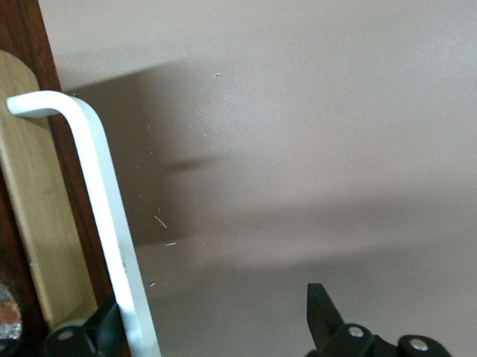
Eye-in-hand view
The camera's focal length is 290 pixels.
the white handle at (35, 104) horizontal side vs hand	Left.
